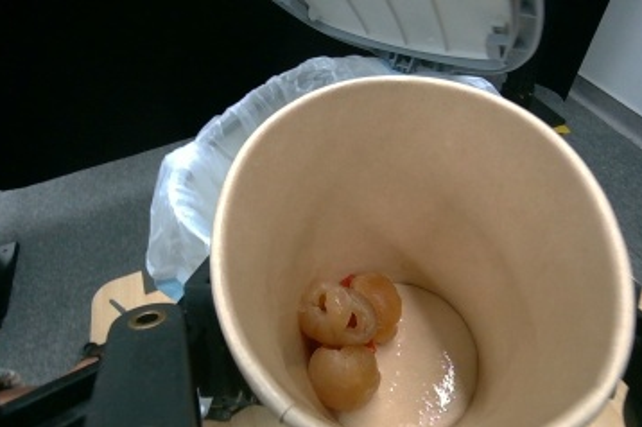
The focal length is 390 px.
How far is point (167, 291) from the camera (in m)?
0.328
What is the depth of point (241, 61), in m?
1.185
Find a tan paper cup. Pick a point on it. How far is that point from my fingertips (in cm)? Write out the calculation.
Where the fingertips would meet: pixel (390, 237), depth: about 11.2 cm
Tan paper cup: pixel (400, 178), depth: about 12.7 cm
Ahead = object depth - fingertip depth = 12.7 - 11.2 = 1.5 cm
Right of the fingertips: about 0.5 cm
Down from the fingertips: about -1.8 cm
Distance = sqrt(ahead^2 + right^2 + down^2) = sqrt(1.5^2 + 0.5^2 + (-1.8)^2) = 2.4 cm
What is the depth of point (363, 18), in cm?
27.9
